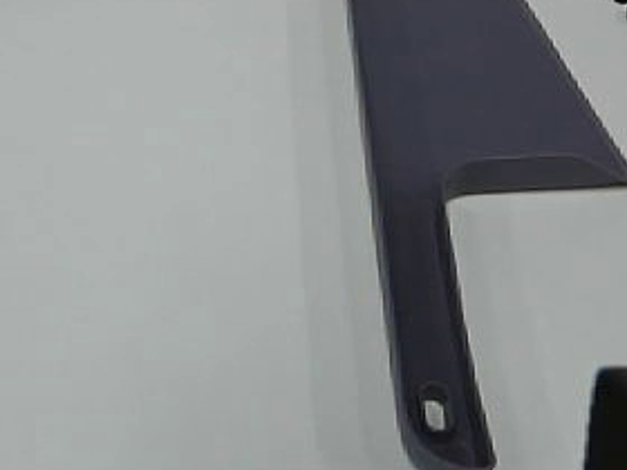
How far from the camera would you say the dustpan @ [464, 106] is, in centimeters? 48.4
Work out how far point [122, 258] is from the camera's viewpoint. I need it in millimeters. 436
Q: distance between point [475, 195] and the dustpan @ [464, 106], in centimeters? 4.8
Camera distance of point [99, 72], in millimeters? 499
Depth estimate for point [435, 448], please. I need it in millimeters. 380
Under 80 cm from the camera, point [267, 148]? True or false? True
